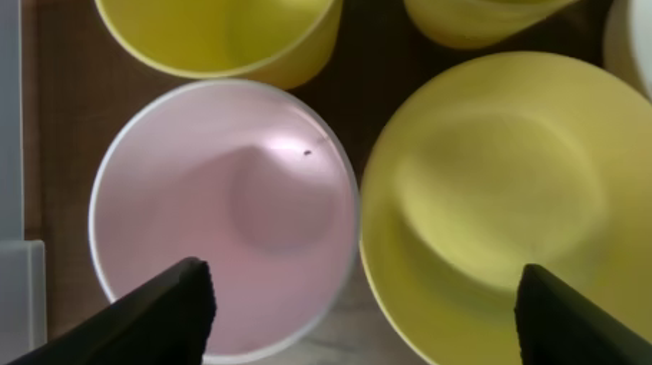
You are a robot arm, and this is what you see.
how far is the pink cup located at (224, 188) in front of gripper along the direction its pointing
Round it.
Still 10 cm.
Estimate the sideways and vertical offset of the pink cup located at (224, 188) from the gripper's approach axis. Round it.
It's 6 cm to the left and 4 cm down in the gripper's frame.
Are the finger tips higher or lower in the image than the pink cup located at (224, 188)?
In the image, the finger tips appear lower than the pink cup located at (224, 188).
